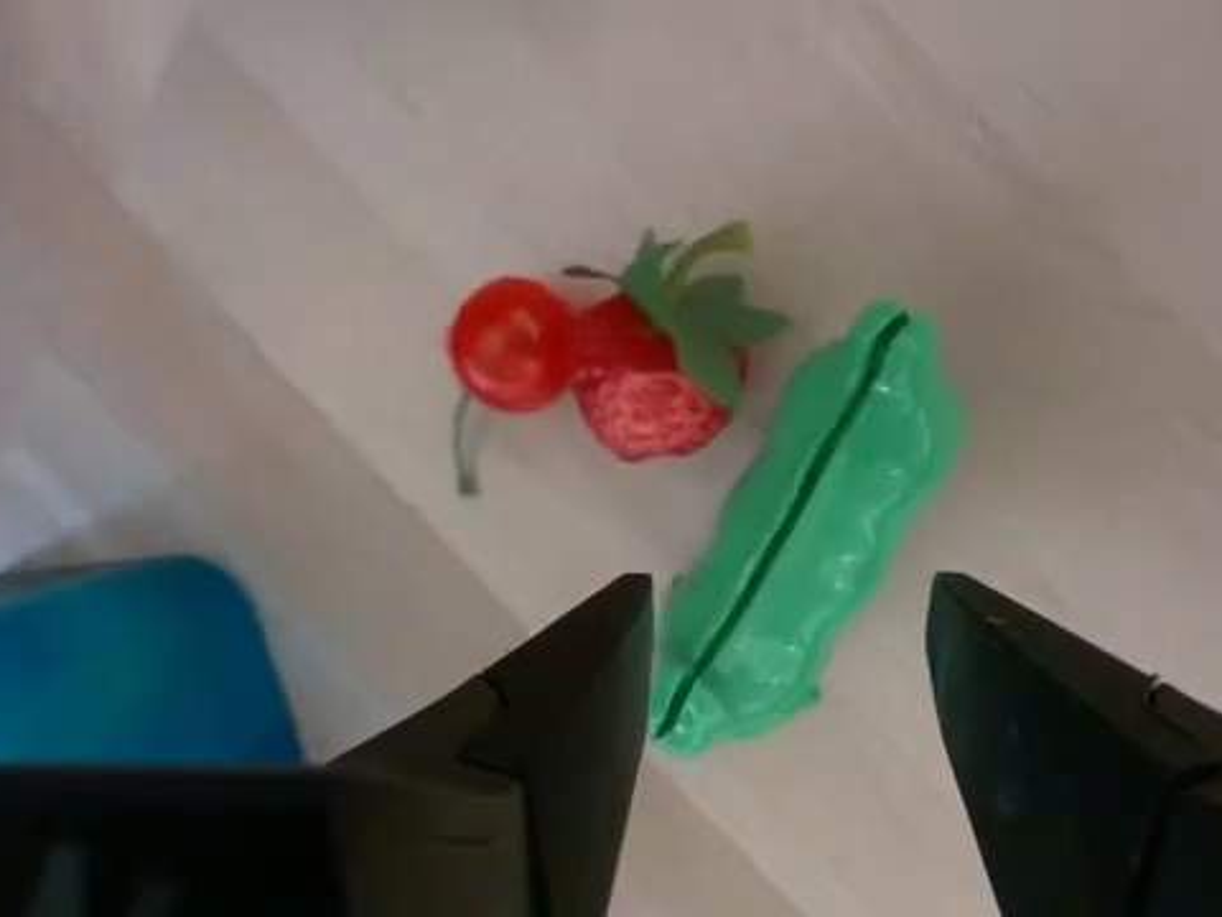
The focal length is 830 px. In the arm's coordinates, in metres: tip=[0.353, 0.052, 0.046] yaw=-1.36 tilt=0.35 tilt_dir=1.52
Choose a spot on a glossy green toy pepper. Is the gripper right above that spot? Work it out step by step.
Glossy green toy pepper: pixel (851, 467)
Going straight down, the gripper lands at: (827, 562)
Offset right in the image ≈ 0.003 m
Offset up in the image ≈ 0.015 m
Image right, in the arm's axes = (cos(yaw), sin(yaw)) = (cos(-1.36), sin(-1.36)) = (0.209, -0.978)
Image up, in the arm's axes = (-sin(yaw), cos(yaw)) = (0.978, 0.209)
Move = offset right × image right + offset up × image up = 0.003 × (0.209, -0.978) + 0.015 × (0.978, 0.209) = (0.015, 0.000) m
Goal = tip + move = (0.353, 0.052) + (0.015, 0.000) = (0.368, 0.052) m
Distance to move = √(0.015² + 0.000²) = 0.015 m
Lined up (within 0.02 m)? 0.015 < 0.02, so yes
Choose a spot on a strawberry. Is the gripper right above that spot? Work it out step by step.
Strawberry: pixel (665, 340)
Going straight down, the gripper lands at: (827, 562)
Offset right in the image ≈ -0.029 m
Offset up in the image ≈ 0.032 m
Image right, in the arm's axes = (cos(yaw), sin(yaw)) = (cos(-1.36), sin(-1.36)) = (0.209, -0.978)
Image up, in the arm's axes = (-sin(yaw), cos(yaw)) = (0.978, 0.209)
Move = offset right × image right + offset up × image up = -0.029 × (0.209, -0.978) + 0.032 × (0.978, 0.209) = (0.025, 0.035) m
Goal = tip + move = (0.353, 0.052) + (0.025, 0.035) = (0.378, 0.087) m
Distance to move = √(0.025² + 0.035²) = 0.043 m
Lined up (within 0.02 m)? 0.043 ≥ 0.02, so no
